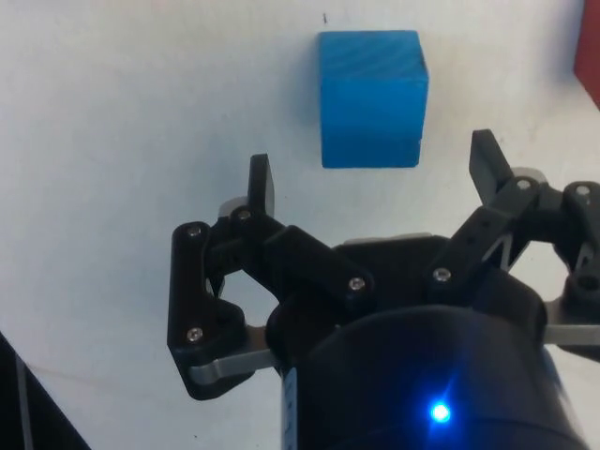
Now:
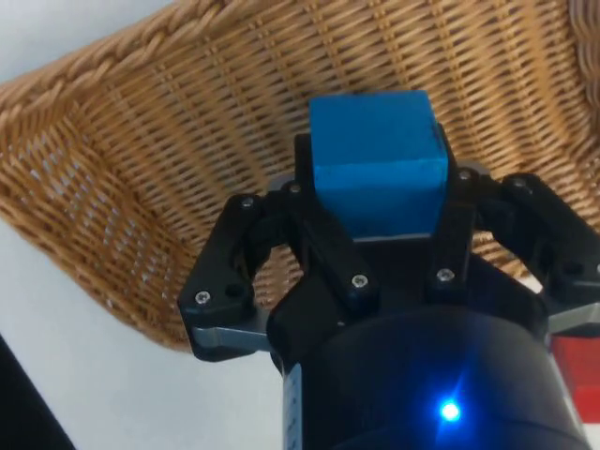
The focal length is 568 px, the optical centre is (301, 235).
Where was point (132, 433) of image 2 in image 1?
[32, 257]
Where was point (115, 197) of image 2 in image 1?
out of view
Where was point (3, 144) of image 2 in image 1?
out of view
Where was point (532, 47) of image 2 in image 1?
out of view
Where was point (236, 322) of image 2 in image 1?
moved
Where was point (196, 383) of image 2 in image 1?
[92, 155]
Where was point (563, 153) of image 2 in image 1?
out of view
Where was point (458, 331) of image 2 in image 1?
on the gripper
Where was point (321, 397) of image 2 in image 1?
on the gripper
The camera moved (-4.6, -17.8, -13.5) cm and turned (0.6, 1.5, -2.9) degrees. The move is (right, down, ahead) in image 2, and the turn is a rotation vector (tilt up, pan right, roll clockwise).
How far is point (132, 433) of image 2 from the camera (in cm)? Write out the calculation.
Match in image 1: (32, 257)
Lens distortion: small
Corrected for the turn = (32, 257) rotated by (-0.6, -1.5, 2.9) degrees = (13, 249)
Disparity in y = 249 - 433 = -184 px
Pixels from centre = 249 - 235 = 14 px
Depth = (focal length * move down - pixels from centre * move ahead) / disparity = (568 * (-17.8) - 14 * (-13.5)) / (-184) = (-10110.4 - (-189)) / (-184) = -9921.4 / (-184) = 53.9 cm
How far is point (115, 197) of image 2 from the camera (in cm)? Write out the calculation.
Match in image 1: out of view, so can't triangulate
Depth by eye: about 31.6 cm
